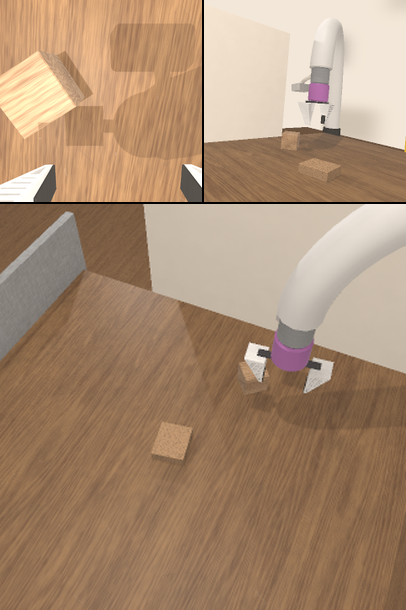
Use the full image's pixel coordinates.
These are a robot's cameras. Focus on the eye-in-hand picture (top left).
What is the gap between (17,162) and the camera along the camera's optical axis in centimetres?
20.1

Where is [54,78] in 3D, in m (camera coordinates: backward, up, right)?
(-0.133, 0.017, -0.034)

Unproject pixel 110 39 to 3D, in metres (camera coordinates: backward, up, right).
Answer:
(-0.172, 0.060, 0.010)

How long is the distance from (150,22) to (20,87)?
128 mm

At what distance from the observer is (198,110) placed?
0.180m

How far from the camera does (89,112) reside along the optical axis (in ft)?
0.611

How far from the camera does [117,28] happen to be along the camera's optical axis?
0.559ft

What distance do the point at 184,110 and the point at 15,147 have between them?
0.597 feet

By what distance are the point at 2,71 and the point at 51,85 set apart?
0.081 metres

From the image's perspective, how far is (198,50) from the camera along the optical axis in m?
0.170

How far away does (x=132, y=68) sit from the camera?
0.176 m

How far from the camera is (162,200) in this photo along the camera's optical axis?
20.0cm

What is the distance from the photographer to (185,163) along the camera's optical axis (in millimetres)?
191

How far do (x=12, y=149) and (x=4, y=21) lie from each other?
129 millimetres
